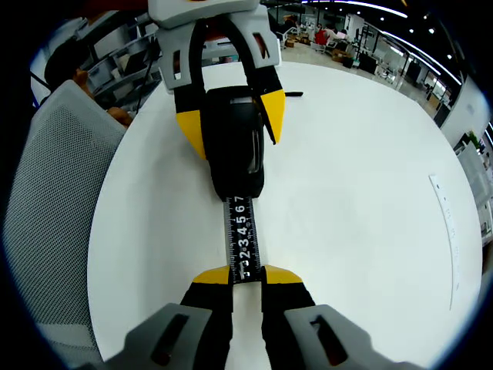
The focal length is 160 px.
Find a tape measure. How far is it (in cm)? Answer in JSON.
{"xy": [245, 266], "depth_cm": 11.4}
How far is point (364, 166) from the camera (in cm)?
17.3
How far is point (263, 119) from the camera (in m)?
0.131
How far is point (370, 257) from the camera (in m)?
0.120
